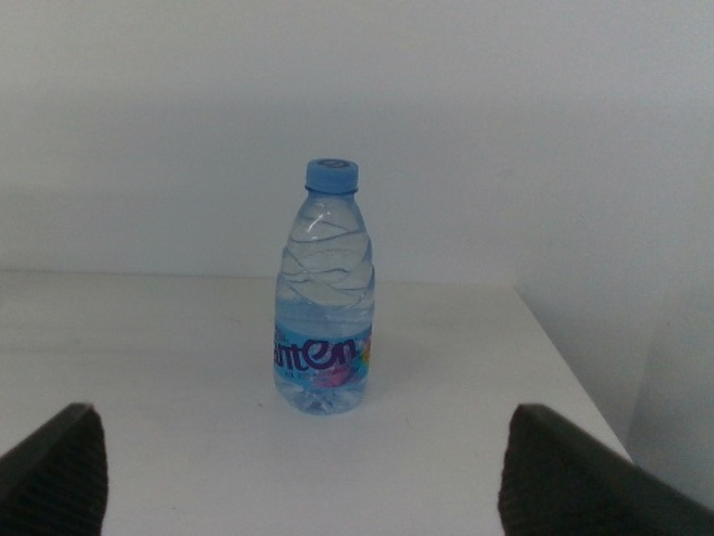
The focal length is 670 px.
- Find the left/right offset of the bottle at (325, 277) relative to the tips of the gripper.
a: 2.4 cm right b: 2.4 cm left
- a: 2.4 cm right
